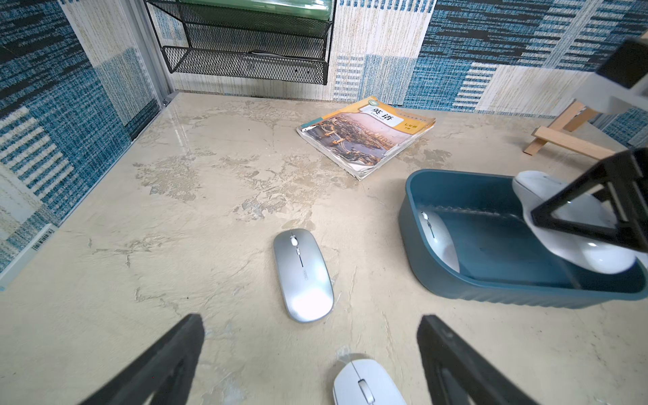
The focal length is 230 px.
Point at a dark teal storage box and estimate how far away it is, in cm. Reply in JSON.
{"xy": [511, 272], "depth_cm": 29.4}
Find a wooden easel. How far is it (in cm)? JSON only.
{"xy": [577, 114], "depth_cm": 44.7}
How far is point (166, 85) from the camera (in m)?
0.58
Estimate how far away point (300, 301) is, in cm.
23.8
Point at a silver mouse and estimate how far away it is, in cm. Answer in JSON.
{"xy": [304, 280], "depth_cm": 24.9}
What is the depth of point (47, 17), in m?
0.33
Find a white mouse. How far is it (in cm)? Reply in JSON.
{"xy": [363, 384], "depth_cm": 19.5}
